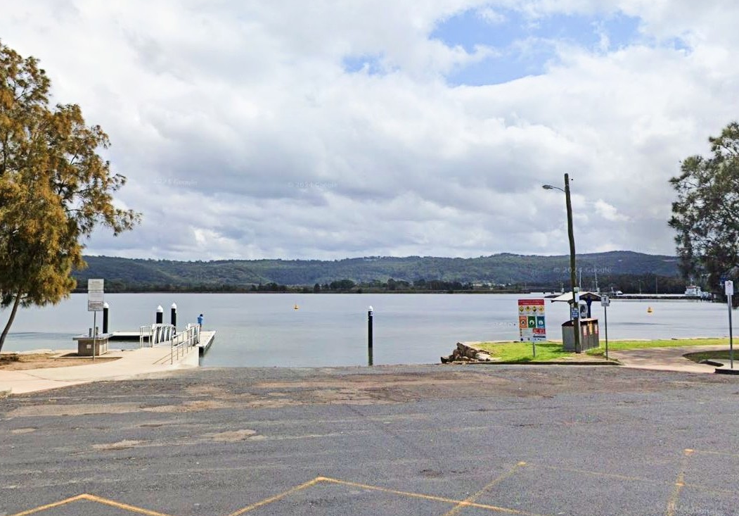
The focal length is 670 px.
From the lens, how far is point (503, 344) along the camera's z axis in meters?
31.1

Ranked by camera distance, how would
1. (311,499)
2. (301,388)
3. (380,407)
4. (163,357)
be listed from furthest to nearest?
(163,357), (301,388), (380,407), (311,499)

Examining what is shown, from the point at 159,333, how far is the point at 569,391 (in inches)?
1126

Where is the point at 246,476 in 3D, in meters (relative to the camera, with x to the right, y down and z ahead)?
(-1.47, 2.61, 8.07)

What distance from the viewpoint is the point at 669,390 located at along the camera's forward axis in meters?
15.9

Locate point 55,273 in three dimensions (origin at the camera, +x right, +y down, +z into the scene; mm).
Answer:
(-10816, 534, 23128)

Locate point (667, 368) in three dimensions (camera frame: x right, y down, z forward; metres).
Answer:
(9.35, 3.46, 21.16)

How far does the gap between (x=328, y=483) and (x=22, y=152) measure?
64.9 ft

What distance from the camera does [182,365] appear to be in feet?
78.1

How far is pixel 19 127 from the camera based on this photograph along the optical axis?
22463mm

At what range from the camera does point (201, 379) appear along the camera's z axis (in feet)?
60.5

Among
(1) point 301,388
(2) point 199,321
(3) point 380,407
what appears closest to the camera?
(3) point 380,407

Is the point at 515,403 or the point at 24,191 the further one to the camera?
the point at 24,191

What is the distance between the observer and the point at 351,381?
59.2 feet

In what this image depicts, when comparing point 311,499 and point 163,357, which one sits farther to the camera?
point 163,357

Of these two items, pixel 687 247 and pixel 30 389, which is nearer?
pixel 30 389

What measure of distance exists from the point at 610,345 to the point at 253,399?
20.8m

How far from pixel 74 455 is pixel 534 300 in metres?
20.2

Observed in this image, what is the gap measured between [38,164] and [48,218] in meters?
2.13

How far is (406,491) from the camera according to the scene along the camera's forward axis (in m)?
7.44

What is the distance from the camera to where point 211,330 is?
213 ft

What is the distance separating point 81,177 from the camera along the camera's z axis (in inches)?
973

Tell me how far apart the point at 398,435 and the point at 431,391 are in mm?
5546
